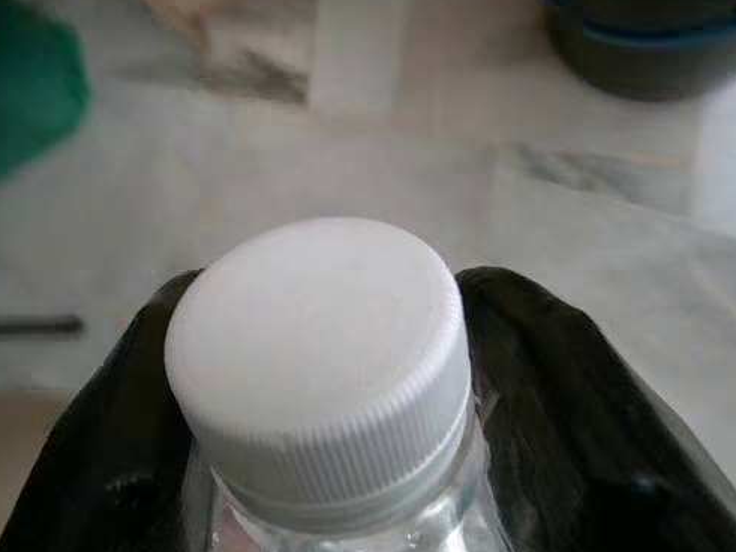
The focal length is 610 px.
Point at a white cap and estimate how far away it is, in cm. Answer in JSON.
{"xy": [317, 350], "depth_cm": 6.3}
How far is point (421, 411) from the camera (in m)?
0.061
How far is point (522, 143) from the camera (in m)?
0.708
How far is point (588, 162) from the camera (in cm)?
67.4
